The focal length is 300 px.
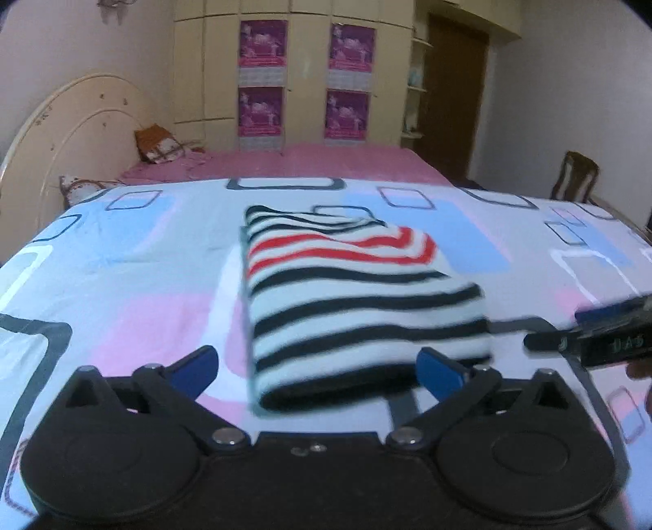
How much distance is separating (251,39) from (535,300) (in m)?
2.732

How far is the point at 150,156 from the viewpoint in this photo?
1.579 meters

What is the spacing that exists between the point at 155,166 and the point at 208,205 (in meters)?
1.460

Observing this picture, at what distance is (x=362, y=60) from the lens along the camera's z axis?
2140 mm

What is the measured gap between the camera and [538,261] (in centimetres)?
43.1

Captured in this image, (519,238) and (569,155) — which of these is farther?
(569,155)

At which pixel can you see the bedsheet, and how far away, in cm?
(135, 285), 29.2 cm

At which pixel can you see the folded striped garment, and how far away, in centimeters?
(359, 301), 23.7 centimeters

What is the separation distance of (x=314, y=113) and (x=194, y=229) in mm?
2433

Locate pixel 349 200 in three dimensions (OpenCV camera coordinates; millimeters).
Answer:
(49, -150, 551)

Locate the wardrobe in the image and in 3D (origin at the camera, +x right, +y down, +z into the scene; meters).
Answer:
(301, 82), at (-0.186, -1.717, 2.205)

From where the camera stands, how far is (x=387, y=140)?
263.0 centimetres

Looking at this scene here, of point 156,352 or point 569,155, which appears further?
point 569,155

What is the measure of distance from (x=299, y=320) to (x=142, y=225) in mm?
358

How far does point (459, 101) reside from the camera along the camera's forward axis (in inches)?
109.97

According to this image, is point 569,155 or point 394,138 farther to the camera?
point 394,138

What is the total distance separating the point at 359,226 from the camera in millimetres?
358

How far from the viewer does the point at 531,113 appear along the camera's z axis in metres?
2.179

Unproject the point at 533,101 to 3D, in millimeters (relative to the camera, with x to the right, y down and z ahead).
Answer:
(2118, -1806, 2090)

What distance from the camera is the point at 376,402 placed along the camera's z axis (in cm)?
20.8
